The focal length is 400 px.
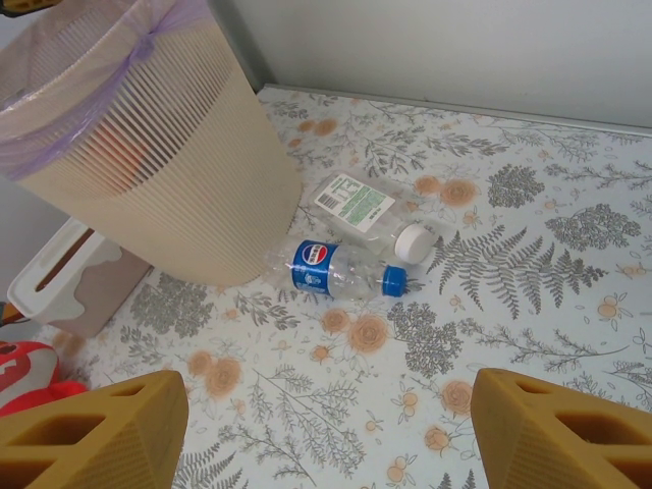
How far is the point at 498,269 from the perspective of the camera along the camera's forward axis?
1.291 ft

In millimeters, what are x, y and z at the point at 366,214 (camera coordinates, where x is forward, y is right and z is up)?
(445, 43, 32)

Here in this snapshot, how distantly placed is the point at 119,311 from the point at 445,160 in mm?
502

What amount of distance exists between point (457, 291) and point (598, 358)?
4.95 inches

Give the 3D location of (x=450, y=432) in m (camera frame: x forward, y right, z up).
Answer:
(0.331, 0.103, -0.157)

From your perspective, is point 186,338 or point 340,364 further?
point 186,338

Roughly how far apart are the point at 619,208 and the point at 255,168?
1.235 ft

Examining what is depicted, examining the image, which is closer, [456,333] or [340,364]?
[456,333]

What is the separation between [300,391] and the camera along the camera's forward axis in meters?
0.40

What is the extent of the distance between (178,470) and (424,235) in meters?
0.35

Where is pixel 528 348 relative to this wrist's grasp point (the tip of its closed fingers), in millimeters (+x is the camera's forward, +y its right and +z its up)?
(250, 173, -57)

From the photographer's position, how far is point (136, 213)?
0.39 metres

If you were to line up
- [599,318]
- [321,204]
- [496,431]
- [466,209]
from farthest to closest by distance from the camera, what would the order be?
[321,204] → [466,209] → [599,318] → [496,431]

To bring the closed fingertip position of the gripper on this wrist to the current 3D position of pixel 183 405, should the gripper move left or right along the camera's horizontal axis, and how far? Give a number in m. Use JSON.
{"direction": "left", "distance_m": 0.034}

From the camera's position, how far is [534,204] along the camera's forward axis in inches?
16.49

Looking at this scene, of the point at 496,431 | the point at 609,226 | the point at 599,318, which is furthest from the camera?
the point at 609,226

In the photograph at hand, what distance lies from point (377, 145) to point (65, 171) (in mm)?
381

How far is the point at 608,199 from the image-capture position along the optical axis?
1.279ft

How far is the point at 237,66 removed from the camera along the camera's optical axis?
0.43 meters

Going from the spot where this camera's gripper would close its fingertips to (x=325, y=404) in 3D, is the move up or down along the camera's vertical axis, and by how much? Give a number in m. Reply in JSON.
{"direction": "down", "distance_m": 0.121}

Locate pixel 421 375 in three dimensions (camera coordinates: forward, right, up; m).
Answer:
(0.366, 0.086, -0.120)

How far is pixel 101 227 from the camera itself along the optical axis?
43.3 centimetres

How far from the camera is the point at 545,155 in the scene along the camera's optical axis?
0.45m

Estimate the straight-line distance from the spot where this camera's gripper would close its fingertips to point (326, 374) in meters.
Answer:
0.32

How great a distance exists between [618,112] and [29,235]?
0.86 meters

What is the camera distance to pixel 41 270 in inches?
22.18

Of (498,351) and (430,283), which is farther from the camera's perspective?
(430,283)
